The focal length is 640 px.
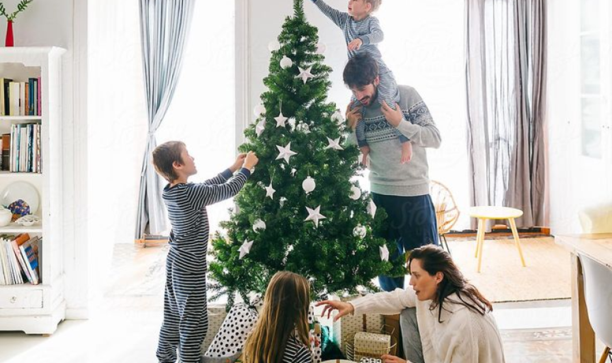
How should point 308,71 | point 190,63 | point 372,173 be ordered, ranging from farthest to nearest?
point 190,63, point 372,173, point 308,71

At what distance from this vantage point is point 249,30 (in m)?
3.71

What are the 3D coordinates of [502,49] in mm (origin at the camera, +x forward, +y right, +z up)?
(5426, 1670, 1126)

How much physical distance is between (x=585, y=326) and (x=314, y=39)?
1.78 meters

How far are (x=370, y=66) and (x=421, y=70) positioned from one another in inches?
88.9

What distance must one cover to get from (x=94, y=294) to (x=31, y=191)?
745 millimetres

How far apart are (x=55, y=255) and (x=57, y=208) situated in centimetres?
28

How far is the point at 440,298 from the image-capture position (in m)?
2.25

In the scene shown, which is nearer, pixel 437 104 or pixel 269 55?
pixel 269 55

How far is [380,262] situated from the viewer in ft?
8.88

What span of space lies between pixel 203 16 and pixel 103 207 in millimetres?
1902

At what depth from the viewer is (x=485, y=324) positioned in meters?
2.14

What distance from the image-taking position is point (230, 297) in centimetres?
282

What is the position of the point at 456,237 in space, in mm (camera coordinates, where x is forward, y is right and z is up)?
(5551, 1316, -488)

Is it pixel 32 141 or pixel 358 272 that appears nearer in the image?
pixel 358 272

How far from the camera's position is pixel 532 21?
17.6 feet

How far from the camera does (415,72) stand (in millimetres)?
5246

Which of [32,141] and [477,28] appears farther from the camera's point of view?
[477,28]

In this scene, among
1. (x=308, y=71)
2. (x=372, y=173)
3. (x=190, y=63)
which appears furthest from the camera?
(x=190, y=63)

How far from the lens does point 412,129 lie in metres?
3.06

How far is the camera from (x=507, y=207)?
212 inches

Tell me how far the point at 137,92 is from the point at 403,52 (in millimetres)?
2215

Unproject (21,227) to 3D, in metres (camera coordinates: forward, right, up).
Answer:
(3.68, -1.65, -0.26)
